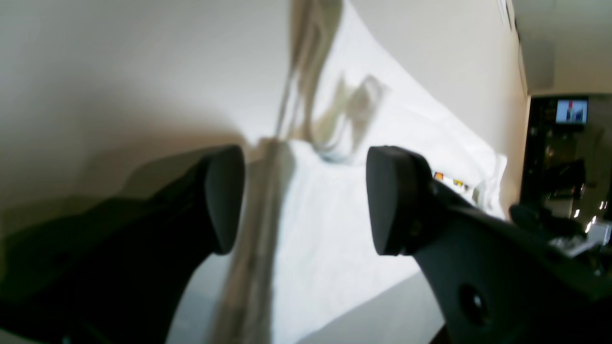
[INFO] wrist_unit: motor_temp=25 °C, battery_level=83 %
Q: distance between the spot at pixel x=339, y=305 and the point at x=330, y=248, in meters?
It comes to 0.053 m.
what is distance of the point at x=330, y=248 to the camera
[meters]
Roughly 0.185 m from the viewpoint.
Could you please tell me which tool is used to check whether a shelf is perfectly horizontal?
A spirit level.
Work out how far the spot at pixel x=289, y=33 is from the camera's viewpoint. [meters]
It's about 0.138 m away.
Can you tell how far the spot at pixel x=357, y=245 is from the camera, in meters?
Roughly 0.209 m.
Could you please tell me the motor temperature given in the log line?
The motor temperature is 25 °C.
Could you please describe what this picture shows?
Two dark gripper fingers are seen close up over a crumpled white cloth on a grey surface, with dark, cluttered equipment and a small lit screen in the background at the right.
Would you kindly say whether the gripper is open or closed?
The gripper is open.
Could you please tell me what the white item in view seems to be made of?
It seems to be made of soft fabric.
